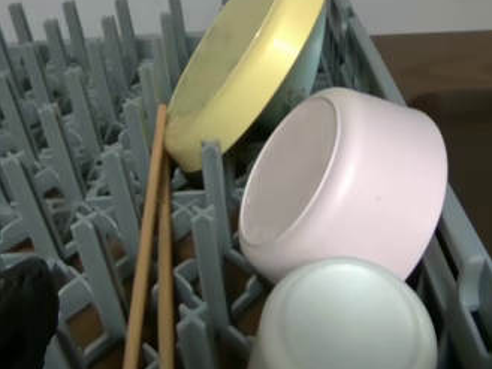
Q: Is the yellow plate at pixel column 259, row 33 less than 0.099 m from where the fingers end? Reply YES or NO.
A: NO
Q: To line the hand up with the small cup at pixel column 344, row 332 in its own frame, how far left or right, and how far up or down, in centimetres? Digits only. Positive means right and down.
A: [2.2, 5.7]
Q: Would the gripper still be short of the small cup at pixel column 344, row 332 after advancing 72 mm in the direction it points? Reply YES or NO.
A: NO
